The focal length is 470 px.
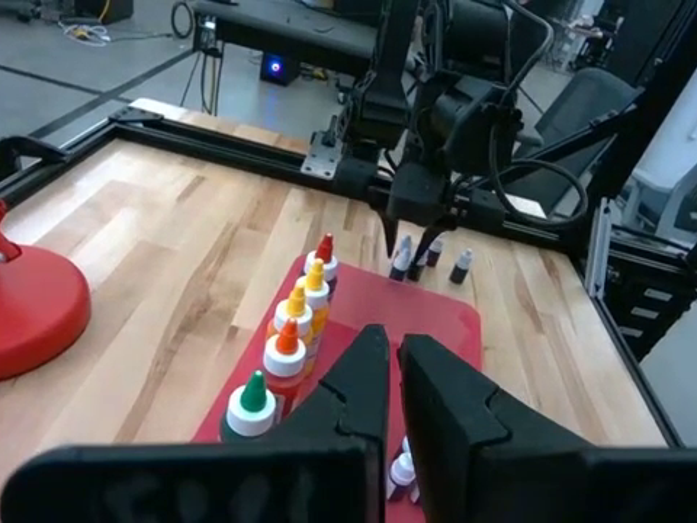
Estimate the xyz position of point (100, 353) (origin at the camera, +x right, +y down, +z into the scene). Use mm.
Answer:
(-206, 77, 391)

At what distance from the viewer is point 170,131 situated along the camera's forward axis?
0.744 metres

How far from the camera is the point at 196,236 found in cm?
55.6

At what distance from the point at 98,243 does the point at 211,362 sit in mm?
203

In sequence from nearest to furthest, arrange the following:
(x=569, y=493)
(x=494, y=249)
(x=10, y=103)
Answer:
(x=569, y=493) < (x=494, y=249) < (x=10, y=103)

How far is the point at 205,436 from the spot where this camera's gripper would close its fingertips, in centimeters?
29.3

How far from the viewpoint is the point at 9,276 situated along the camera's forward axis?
395 millimetres

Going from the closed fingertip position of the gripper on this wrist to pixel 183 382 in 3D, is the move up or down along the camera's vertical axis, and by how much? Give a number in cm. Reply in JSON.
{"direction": "down", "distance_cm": 8.0}

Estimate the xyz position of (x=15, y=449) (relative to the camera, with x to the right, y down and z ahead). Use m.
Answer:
(-0.223, 0.126, 0.314)

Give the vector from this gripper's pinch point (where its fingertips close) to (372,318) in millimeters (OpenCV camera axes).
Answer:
(14, 42, 400)

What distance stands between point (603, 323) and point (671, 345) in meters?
2.063

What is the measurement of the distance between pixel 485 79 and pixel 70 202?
1.558 feet

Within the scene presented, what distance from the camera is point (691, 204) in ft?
7.837

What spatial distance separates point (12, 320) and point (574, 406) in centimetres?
51.2

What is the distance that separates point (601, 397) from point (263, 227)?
43.9 cm

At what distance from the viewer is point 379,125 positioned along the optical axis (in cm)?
64.3

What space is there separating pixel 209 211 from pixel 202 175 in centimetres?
10.0

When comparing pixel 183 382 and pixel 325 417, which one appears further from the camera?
pixel 183 382

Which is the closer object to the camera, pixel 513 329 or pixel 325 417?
pixel 325 417

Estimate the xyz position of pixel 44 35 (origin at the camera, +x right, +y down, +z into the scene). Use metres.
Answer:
(-2.343, -1.739, 3.644)

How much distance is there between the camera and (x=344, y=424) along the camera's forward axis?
0.201 ft

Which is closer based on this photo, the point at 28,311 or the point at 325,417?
the point at 325,417

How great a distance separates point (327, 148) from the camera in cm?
78.6

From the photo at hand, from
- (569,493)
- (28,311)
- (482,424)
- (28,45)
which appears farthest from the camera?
(28,45)

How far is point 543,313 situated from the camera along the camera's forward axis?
0.599m

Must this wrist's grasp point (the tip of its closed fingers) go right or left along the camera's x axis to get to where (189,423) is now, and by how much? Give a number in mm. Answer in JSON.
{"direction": "left", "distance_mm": 134}

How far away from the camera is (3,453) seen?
31.0 centimetres
